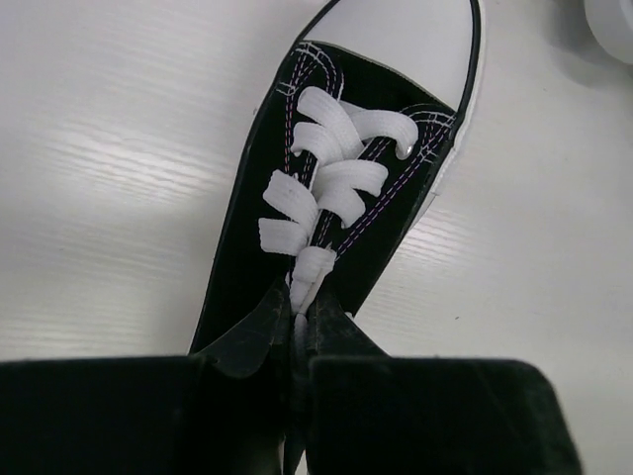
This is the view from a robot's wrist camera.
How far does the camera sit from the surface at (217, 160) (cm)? 20.3 cm
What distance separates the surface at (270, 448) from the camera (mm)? 71 mm
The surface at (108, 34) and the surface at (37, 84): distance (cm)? 4.0 cm
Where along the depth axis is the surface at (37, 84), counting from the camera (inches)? 7.0 in
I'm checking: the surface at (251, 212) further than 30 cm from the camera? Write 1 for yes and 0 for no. 0
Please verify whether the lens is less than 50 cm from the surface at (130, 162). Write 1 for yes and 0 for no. 1
